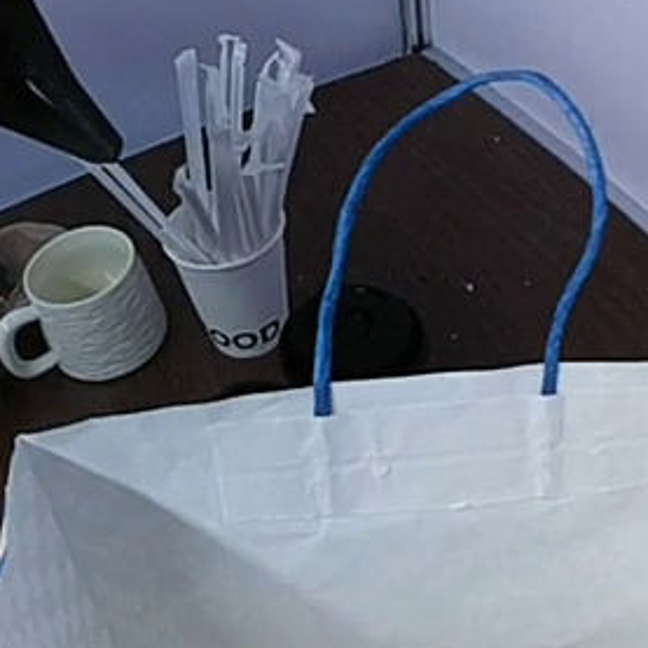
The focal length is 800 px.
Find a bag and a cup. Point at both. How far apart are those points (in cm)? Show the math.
Bag: pixel (169, 621), depth ≈ 27.8 cm
Cup: pixel (111, 286), depth ≈ 57.4 cm
Offset across the image ≈ 16.4 cm
Depth offset = 57.4 - 27.8 = 29.6 cm
Straight-line distance = sqrt(offset across the image^2 + depth offset^2) = sqrt(16.4^2 + 29.6^2) = 33.8 cm
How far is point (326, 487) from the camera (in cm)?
25.7
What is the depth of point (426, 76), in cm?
85.3
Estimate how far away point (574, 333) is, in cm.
57.9
